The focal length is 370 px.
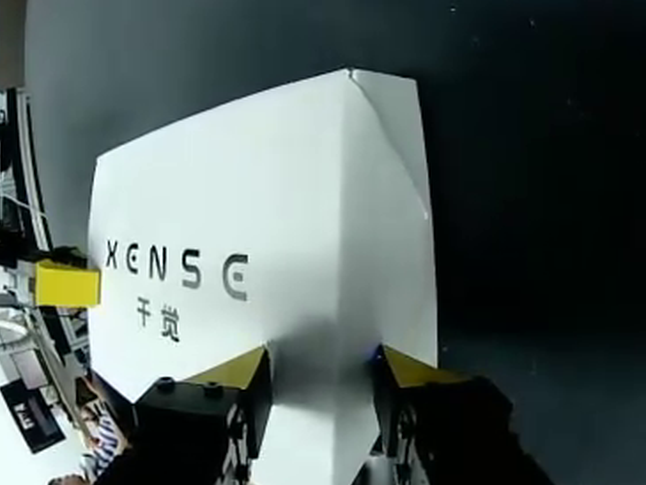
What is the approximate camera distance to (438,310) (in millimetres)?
143

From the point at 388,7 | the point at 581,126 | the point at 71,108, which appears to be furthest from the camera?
the point at 71,108

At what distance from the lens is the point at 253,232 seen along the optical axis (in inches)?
4.69

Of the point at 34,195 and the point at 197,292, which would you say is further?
the point at 34,195

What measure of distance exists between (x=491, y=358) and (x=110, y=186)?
0.719ft

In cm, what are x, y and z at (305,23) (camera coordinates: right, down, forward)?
(-0.8, -9.5, 14.3)

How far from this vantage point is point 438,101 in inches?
4.77

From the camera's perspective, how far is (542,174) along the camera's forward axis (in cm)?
10.6

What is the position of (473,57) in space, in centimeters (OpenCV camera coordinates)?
(5.1, -6.2, 10.8)

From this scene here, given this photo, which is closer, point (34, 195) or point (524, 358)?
point (524, 358)

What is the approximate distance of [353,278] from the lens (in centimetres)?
10.3

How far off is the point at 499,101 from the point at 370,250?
0.218ft

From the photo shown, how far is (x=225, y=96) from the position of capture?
0.599ft

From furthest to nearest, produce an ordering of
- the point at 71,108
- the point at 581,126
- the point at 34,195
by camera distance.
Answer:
the point at 34,195
the point at 71,108
the point at 581,126

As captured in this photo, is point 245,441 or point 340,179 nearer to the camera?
point 245,441

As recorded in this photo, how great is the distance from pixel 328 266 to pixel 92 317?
19.5 cm

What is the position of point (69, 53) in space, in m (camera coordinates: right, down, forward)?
(-0.302, -0.217, 0.324)

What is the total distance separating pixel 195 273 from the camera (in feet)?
0.46

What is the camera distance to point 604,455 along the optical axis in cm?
10.9

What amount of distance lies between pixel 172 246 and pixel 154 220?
0.069 ft

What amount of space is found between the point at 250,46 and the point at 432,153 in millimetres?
106

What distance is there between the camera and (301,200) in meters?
0.11

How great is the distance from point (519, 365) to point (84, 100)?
0.42m
